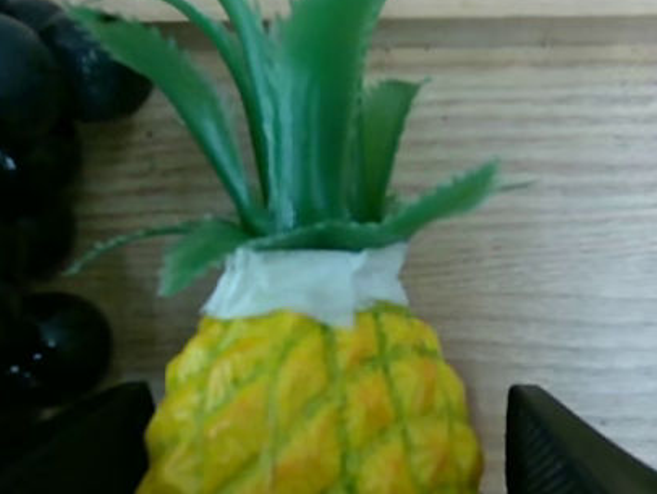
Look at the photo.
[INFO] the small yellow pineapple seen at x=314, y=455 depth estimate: 0.085m
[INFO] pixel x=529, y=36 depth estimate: 0.142m
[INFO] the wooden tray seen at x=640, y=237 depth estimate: 0.140m
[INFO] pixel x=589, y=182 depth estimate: 0.143m
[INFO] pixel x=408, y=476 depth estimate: 0.088m
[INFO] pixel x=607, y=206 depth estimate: 0.142m
